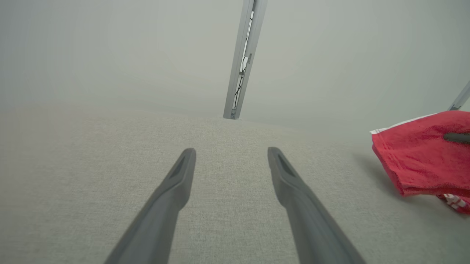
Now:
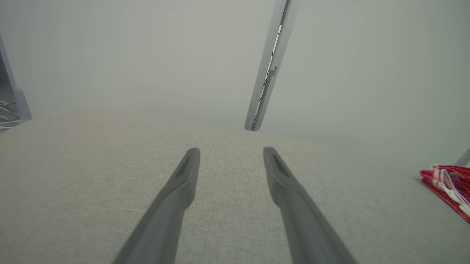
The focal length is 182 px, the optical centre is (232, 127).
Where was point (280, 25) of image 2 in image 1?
[252, 11]
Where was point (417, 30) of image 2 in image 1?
[384, 14]
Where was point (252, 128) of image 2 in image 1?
[232, 117]
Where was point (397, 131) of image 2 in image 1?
[369, 113]
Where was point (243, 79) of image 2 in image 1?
[219, 67]
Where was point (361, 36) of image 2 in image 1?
[332, 21]
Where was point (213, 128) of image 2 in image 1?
[187, 117]
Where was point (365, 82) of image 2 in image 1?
[338, 67]
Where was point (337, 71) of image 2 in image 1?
[310, 57]
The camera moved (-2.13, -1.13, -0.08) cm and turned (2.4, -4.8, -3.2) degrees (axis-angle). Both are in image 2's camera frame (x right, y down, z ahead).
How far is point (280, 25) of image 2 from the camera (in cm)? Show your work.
Match in image 1: (252, 11)
Lens distortion: small
Without the rotation = (252, 11) rotated by (-2.4, 4.8, 3.2) degrees = (273, 22)
Parallax in x = 273 − 280 = -7 px, too small to triangulate
Depth by eye ≈ 56.9 cm
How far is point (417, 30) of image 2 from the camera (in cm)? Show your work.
Match in image 1: (384, 14)
Lens distortion: too large to triangulate
Depth by eye ≈ 54.3 cm
